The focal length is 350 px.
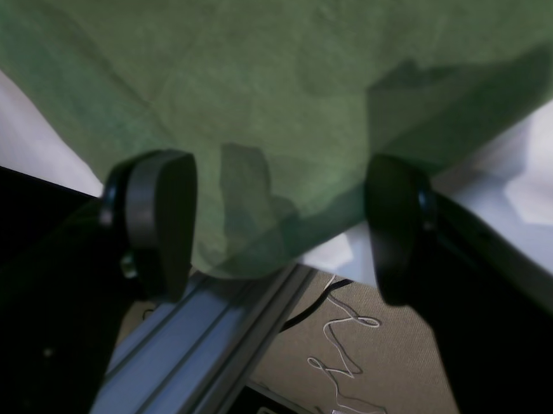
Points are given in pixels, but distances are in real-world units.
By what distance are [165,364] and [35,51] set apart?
0.592 feet

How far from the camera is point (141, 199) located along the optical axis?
7.7 cm

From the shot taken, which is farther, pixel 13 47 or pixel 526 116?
pixel 13 47

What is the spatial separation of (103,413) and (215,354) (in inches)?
2.38

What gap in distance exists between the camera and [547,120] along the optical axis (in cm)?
10.3

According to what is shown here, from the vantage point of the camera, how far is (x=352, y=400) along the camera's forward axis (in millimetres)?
1335

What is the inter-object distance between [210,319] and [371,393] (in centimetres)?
126.0

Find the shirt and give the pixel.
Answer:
[276, 73]

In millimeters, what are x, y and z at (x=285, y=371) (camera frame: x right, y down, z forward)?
(37, 691, 1456)

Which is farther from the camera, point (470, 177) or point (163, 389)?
point (163, 389)

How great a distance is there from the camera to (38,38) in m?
0.176

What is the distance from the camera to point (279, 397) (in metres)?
1.606

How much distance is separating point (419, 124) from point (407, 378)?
1235 millimetres

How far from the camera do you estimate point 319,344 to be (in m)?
1.263

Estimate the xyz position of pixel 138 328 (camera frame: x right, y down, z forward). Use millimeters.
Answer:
(-86, 76, 218)

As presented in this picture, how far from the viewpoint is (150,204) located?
3.05 inches

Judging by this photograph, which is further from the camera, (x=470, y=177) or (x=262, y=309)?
(x=262, y=309)

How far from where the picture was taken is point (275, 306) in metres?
0.255
